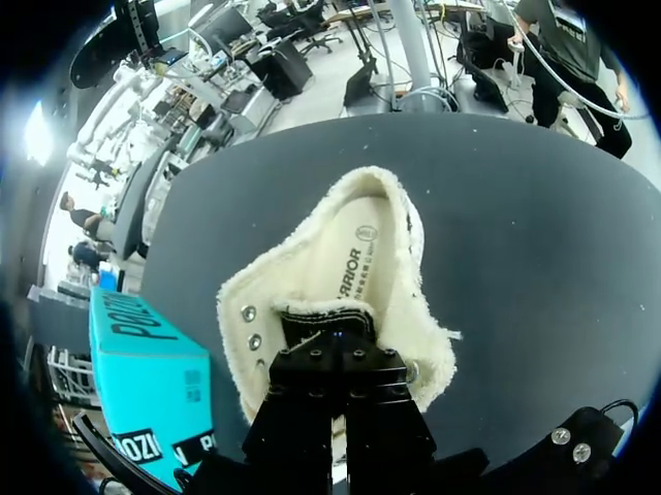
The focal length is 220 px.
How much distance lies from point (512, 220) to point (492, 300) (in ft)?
0.23

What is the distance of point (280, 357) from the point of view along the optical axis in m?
0.08

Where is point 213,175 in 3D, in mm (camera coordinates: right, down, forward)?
(-233, -147, 346)

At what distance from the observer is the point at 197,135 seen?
87.36 inches

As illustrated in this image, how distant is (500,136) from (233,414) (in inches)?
17.34

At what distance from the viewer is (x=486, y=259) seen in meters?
0.14

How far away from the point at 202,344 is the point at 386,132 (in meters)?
0.35

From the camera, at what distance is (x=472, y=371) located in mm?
123

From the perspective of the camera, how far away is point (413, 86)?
28.22 inches

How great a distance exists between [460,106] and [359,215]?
95.5cm

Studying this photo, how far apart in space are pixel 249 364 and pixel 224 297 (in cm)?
4.0

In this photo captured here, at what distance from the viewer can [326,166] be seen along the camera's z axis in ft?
0.76

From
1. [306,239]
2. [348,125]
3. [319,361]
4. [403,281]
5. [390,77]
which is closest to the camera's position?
[319,361]

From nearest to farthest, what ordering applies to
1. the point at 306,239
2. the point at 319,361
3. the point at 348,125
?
the point at 319,361 < the point at 306,239 < the point at 348,125

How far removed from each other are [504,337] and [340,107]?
1658mm

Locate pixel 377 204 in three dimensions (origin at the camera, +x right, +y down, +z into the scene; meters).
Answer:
(0.030, -0.037, 0.159)

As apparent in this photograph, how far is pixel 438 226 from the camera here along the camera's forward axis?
166mm

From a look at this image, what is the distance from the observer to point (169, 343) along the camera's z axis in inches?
7.88

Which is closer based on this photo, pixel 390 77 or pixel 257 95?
pixel 390 77

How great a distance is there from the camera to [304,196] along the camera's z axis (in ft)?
0.76

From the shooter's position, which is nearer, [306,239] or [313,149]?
[306,239]

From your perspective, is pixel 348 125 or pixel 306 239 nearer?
pixel 306 239

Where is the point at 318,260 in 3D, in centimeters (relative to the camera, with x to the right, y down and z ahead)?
(-1.2, 0.4, 14.7)
